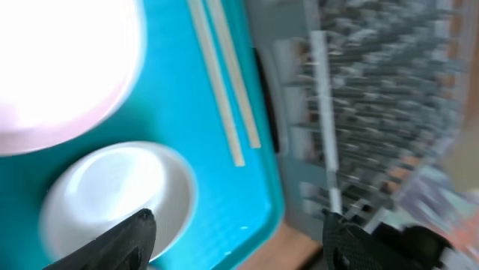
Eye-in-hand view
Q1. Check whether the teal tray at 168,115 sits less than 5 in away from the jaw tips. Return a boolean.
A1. false

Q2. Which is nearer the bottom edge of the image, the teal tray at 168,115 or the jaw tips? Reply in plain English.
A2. The jaw tips are nearer the bottom of the image than the teal tray at 168,115.

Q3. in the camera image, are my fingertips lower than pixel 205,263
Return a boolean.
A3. False.

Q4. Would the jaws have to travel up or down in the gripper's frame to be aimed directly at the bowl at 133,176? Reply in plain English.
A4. For pointing at the bowl at 133,176, the required vertical shift in gripper coordinates is down.

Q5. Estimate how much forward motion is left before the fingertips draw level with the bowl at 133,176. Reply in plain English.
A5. The approach depth from the fingertips to the bowl at 133,176 is about 5.3 in.

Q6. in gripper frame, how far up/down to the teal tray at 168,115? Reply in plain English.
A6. The up/down offset of the teal tray at 168,115 from the tool axis, in the gripper's own frame, is 0.9 in down.

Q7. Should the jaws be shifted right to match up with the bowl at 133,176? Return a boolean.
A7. false

